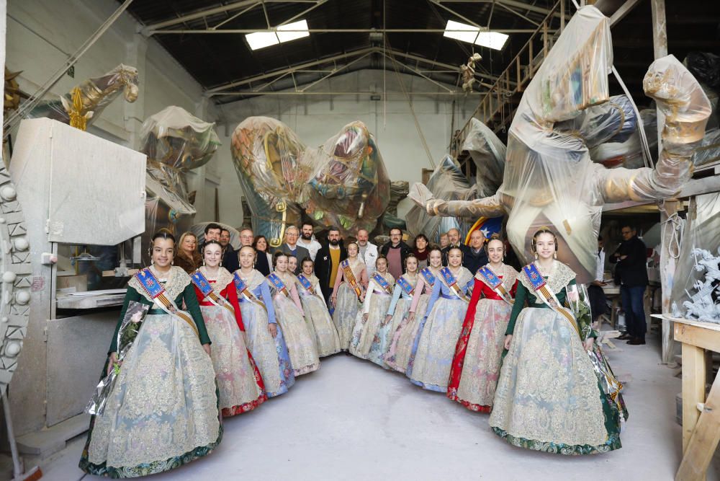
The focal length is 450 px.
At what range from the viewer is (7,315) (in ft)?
7.06

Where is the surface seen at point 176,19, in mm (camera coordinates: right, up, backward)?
(-3966, 4750, -9797)

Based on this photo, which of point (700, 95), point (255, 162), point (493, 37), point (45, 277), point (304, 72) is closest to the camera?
point (700, 95)

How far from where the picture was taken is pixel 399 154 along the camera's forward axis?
14266 millimetres

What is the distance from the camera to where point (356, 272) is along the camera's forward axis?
222 inches

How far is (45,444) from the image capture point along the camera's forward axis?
284cm

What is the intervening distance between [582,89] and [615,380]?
2208 millimetres

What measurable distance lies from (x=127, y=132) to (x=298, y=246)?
228 inches

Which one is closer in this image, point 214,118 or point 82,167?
point 82,167

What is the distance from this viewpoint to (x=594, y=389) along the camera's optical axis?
2.72 m

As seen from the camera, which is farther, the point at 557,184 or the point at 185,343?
the point at 557,184

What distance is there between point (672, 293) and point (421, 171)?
992 cm

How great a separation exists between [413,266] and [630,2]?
3.67 m

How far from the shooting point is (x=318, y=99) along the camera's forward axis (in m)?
14.6

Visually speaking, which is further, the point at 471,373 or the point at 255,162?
the point at 255,162

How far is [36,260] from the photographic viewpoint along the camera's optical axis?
308 centimetres

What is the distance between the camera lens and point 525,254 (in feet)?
13.8

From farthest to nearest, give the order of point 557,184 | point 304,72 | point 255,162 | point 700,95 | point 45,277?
point 304,72 > point 255,162 > point 557,184 > point 45,277 > point 700,95

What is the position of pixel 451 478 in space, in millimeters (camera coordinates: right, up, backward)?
(532, -1388, -2654)

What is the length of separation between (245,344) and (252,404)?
48 centimetres

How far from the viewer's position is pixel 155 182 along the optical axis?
6910mm

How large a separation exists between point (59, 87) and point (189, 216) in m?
3.30

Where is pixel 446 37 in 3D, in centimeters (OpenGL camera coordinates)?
(223, 520, -1167)
